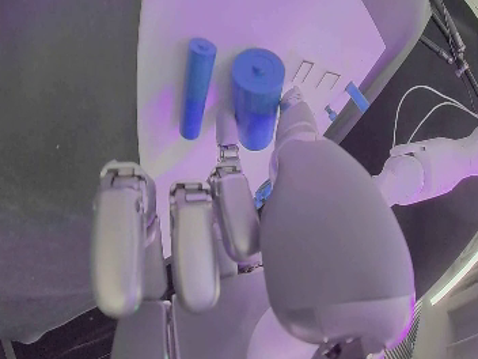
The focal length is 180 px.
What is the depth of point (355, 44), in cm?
19.4
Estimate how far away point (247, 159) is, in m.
0.223
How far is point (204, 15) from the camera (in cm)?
7.5
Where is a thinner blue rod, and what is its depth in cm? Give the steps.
Position in the image: (197, 84)
Edge pixels: (189, 139), (203, 40)
Apparent size = sqrt((203 - 189)^2 + (139 - 40)^2) = 100 px
Actual size ≈ 4.9 cm
Depth = focal length * actual size / apparent size = 180 * 4.9 / 100 = 8.8 cm
